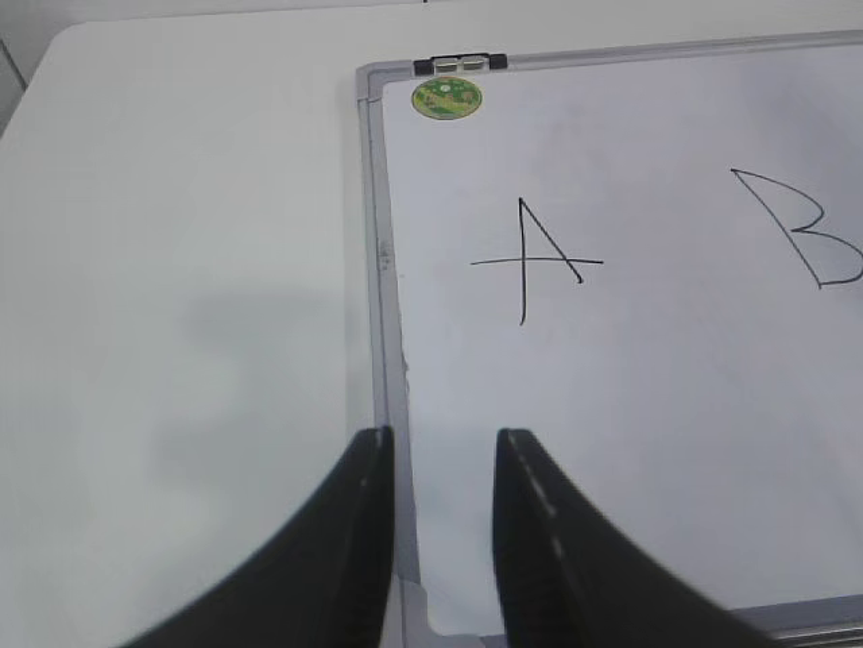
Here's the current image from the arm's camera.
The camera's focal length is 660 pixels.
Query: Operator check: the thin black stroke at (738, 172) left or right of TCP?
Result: right
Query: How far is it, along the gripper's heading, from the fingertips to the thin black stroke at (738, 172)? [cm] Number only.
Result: 37.3
